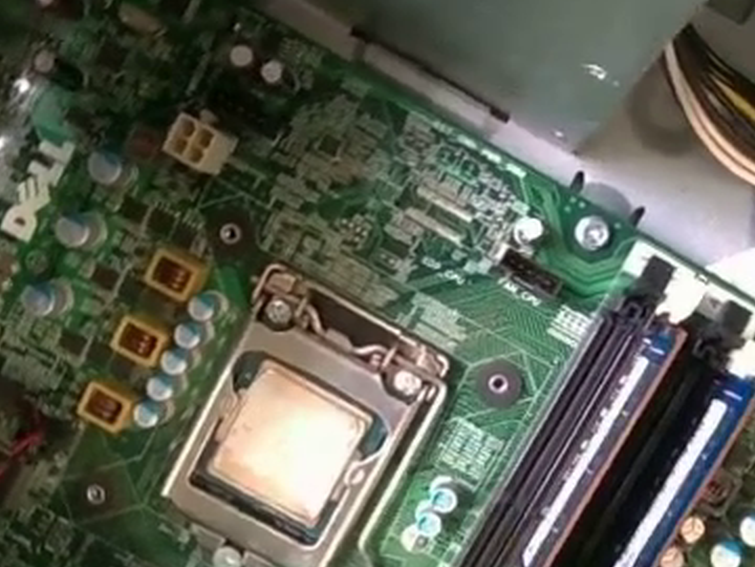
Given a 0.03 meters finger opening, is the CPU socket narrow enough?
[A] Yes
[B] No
B
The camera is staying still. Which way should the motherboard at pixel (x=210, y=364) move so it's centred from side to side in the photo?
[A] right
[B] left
A
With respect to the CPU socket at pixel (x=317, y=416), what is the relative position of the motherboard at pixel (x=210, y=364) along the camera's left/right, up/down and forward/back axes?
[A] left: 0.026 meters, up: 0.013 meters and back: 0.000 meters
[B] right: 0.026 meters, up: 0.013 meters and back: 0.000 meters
A
